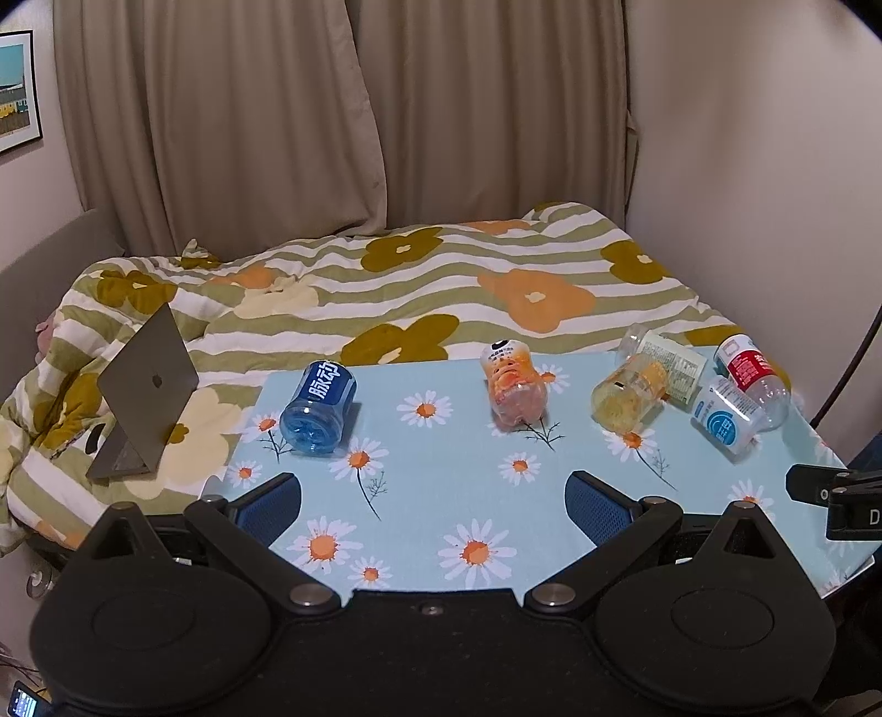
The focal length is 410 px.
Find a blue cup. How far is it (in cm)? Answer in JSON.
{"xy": [318, 407], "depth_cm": 39.3}
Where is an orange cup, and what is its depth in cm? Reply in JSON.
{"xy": [513, 393], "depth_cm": 40.3}
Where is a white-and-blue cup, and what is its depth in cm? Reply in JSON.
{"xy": [728, 417], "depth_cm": 35.1}
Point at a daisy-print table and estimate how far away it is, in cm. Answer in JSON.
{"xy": [441, 497], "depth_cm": 37.3}
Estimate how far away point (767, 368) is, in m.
0.38
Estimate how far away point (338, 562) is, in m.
0.33
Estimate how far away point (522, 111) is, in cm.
128.3
